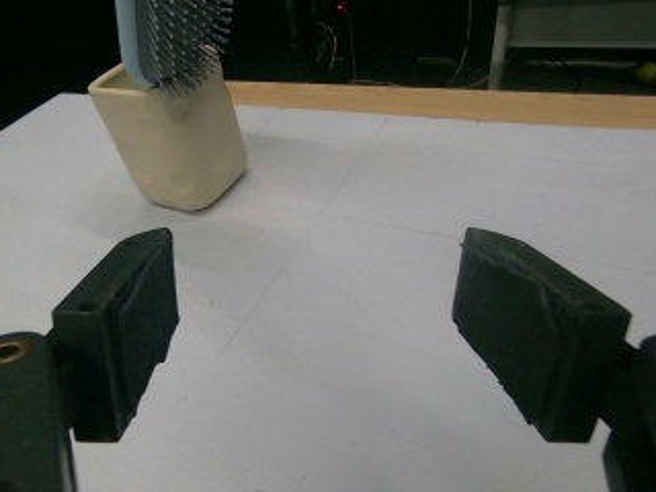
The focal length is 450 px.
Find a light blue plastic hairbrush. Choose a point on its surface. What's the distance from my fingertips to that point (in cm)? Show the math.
Where the fingertips would meet: at (315, 271), depth ≈ 11.2 cm
Light blue plastic hairbrush: at (173, 31), depth ≈ 25.1 cm
Ahead = object depth − fingertip depth = 25.1 − 11.2 = 13.9 cm
Right of the fingertips ≈ -6.9 cm
Down from the fingertips ≈ -12.8 cm
Distance = √(ahead² + right² + down²) = √(13.9² + (-6.9)² + (-12.8)²) = 20.1 cm
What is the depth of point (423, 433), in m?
0.203
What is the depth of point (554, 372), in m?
0.071
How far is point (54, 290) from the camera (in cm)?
33.3
